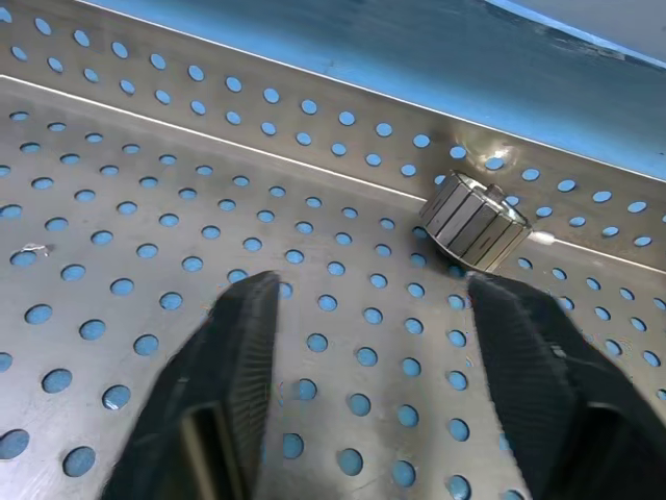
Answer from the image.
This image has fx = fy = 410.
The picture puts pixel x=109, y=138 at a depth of 163mm.
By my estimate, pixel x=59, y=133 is 159mm from the camera.
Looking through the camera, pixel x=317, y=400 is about 114mm away.
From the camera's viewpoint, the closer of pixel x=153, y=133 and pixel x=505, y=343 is pixel x=505, y=343.
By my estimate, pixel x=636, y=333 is 156mm from the camera.
